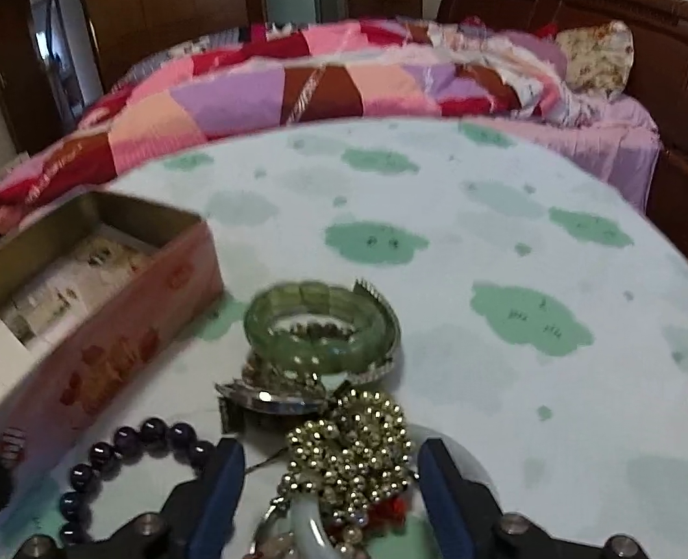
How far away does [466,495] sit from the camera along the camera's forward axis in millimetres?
81

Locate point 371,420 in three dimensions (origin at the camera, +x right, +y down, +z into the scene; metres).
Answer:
(0.010, 0.048, 0.130)

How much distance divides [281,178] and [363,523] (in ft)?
0.897

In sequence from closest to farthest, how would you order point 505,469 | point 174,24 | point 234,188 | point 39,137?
1. point 505,469
2. point 234,188
3. point 174,24
4. point 39,137

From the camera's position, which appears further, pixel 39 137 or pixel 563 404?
pixel 39 137

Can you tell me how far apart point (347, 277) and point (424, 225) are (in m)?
0.072

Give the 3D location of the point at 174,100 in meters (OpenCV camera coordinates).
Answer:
(-0.360, -0.407, 0.758)

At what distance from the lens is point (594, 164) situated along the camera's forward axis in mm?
950

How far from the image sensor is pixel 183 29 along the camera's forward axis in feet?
7.965

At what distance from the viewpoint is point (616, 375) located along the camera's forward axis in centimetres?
16.1

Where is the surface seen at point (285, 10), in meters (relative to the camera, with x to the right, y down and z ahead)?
(-0.505, -2.600, 3.137)

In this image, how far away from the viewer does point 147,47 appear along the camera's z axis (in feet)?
7.912

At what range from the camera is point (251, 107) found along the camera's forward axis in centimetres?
77.5

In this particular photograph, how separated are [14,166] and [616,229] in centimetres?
321.2

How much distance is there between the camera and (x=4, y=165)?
213.9 cm

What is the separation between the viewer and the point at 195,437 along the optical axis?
0.144 m

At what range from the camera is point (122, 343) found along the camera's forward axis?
0.163m

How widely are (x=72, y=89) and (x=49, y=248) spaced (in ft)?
15.273

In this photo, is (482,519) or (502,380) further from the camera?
(502,380)

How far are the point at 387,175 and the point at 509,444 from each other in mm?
231

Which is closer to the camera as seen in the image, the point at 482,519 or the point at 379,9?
the point at 482,519

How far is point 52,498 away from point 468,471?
0.177m

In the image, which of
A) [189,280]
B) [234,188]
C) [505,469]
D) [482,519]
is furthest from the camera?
[234,188]
